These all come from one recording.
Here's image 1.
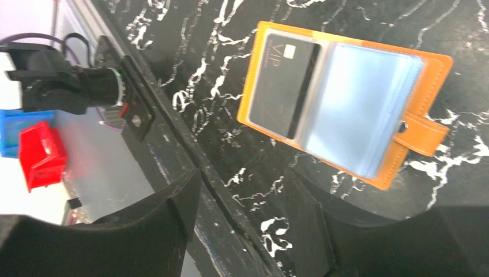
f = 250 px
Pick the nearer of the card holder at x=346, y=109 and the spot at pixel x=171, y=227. The spot at pixel x=171, y=227.
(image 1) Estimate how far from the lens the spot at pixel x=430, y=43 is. 167 millimetres.
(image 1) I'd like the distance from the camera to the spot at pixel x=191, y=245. 390 millimetres.
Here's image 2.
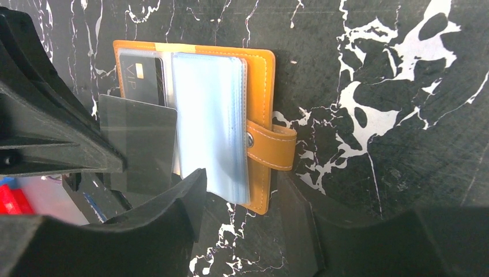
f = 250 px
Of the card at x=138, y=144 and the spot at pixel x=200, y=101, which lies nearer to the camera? The spot at pixel x=200, y=101.
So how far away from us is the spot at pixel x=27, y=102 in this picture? 151 millimetres.
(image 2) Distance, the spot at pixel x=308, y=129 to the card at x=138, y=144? 127 millimetres.
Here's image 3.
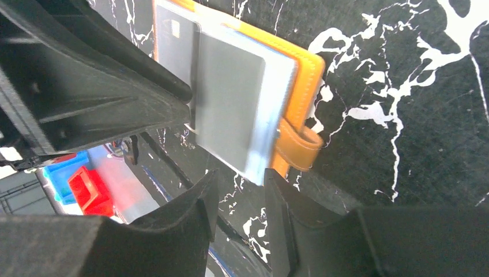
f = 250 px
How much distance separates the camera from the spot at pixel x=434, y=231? 32 millimetres.
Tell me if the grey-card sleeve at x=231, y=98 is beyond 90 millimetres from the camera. Yes.
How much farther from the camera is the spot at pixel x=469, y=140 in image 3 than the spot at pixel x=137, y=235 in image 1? 33 millimetres.
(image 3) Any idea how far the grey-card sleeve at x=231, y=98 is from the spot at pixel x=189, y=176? 160 millimetres.
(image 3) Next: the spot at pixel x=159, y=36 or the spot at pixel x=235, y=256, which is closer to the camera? The spot at pixel x=159, y=36.
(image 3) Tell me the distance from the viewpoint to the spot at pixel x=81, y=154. 756 millimetres.
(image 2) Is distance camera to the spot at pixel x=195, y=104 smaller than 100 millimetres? No.
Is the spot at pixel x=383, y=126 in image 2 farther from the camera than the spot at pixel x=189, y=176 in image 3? No.
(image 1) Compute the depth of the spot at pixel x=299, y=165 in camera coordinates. 247 millimetres.
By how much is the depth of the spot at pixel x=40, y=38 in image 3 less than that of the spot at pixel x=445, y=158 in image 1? 64 millimetres.
